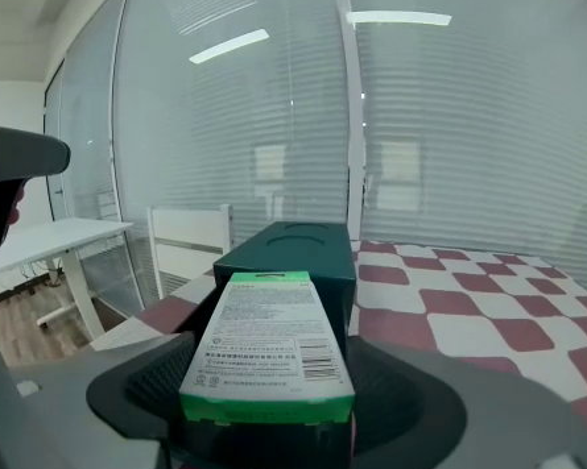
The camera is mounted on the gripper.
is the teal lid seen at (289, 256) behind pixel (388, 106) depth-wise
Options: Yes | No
No

